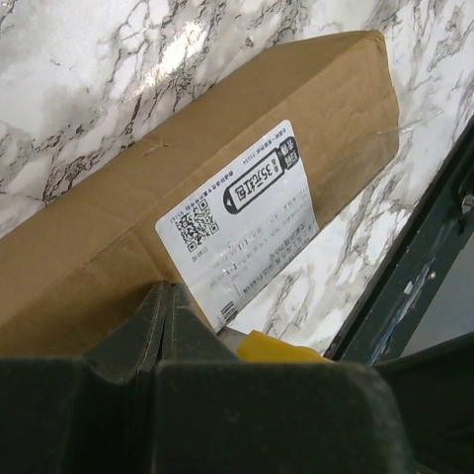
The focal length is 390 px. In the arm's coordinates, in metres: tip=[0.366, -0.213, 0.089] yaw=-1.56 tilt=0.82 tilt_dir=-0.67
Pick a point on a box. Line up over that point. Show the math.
Box: at (58, 283)
Going straight down, the gripper lands at: (97, 246)
Error right in the image ~ -0.041 m
Error up in the image ~ 0.012 m (measured parallel to the ground, though from here the point appears below the landing spot)
Image right, in the arm's axes = (cos(yaw), sin(yaw)) = (cos(-1.56), sin(-1.56)) = (0.011, -1.000)
Image up, in the arm's axes = (-sin(yaw), cos(yaw)) = (1.000, 0.011)
Move = error right * image right + error up * image up = -0.041 * (0.011, -1.000) + 0.012 * (1.000, 0.011) = (0.012, 0.041) m
New position = tip + move = (0.366, -0.213) + (0.012, 0.041) = (0.378, -0.172) m
Length of the move = sqrt(0.012**2 + 0.041**2) = 0.043 m
Lined up before the move (within 0.02 m)? 0.043 >= 0.02, so no
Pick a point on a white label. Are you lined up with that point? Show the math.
White label: at (238, 229)
Going straight down, the gripper lands at: (97, 246)
Error right in the image ~ 0.032 m
Error up in the image ~ 0.020 m
Image right, in the arm's axes = (cos(yaw), sin(yaw)) = (cos(-1.56), sin(-1.56)) = (0.011, -1.000)
Image up, in the arm's axes = (-sin(yaw), cos(yaw)) = (1.000, 0.011)
Move = error right * image right + error up * image up = 0.032 * (0.011, -1.000) + 0.020 * (1.000, 0.011) = (0.020, -0.032) m
New position = tip + move = (0.366, -0.213) + (0.020, -0.032) = (0.386, -0.245) m
Length of the move = sqrt(0.020**2 + (-0.032)**2) = 0.038 m
Lined up (within 0.02 m)? 0.038 >= 0.02, so no
